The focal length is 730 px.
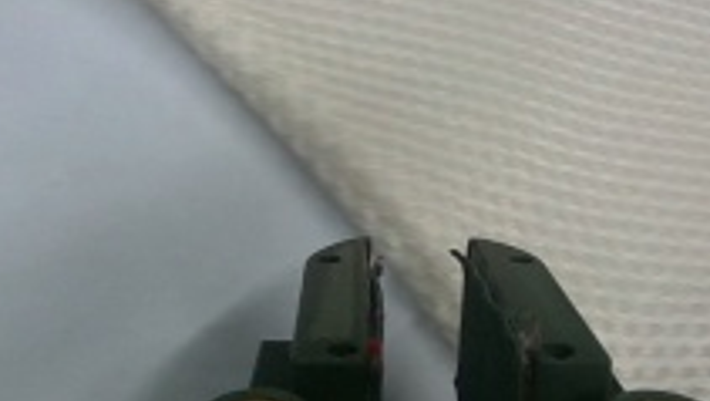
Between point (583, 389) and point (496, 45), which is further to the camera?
point (496, 45)

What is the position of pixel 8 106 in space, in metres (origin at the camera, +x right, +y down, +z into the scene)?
(-0.063, -0.017, 0.135)

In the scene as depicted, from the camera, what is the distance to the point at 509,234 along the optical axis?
134 mm

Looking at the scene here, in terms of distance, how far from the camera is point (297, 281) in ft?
0.416

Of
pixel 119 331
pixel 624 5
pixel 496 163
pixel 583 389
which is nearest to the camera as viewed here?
pixel 583 389

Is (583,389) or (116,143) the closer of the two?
(583,389)

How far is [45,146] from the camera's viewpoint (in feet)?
0.434

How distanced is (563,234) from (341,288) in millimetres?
62

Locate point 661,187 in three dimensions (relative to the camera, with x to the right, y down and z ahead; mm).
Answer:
(59, -2, 143)

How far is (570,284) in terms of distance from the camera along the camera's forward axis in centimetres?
13.1

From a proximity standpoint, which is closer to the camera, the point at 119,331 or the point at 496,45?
the point at 119,331

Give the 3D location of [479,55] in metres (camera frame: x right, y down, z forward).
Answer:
(0.025, -0.029, 0.150)

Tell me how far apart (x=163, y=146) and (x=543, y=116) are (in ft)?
0.240

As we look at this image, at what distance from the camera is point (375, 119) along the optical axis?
13.9cm

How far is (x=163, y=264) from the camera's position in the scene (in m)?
0.125

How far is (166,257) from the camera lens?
0.126 metres

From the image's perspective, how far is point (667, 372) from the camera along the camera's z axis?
125 mm

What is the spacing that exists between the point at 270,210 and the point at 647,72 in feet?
0.275

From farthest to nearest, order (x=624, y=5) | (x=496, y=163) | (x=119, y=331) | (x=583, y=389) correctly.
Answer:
(x=624, y=5) → (x=496, y=163) → (x=119, y=331) → (x=583, y=389)

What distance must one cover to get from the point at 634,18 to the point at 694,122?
1.04 inches

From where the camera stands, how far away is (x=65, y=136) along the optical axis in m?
0.134

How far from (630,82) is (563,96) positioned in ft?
0.051

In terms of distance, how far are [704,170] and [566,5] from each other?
45 mm
